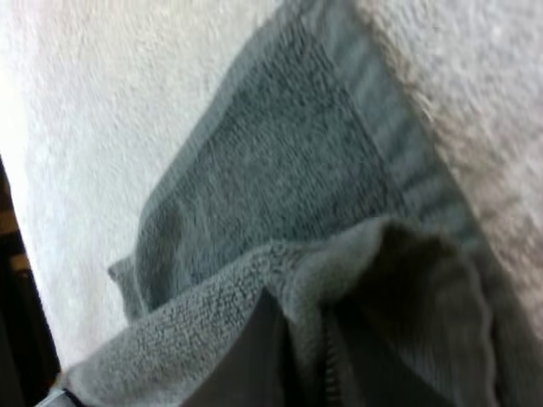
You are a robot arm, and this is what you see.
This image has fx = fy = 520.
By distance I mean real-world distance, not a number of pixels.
spatial distance pixel 237,145 to pixel 487,185	70 millimetres
spatial distance pixel 405,34 to pixel 449,46	12 millimetres
spatial distance pixel 39,54 to pixel 461,32	341 millimetres
camera-to-pixel 405,34 distance	122 millimetres
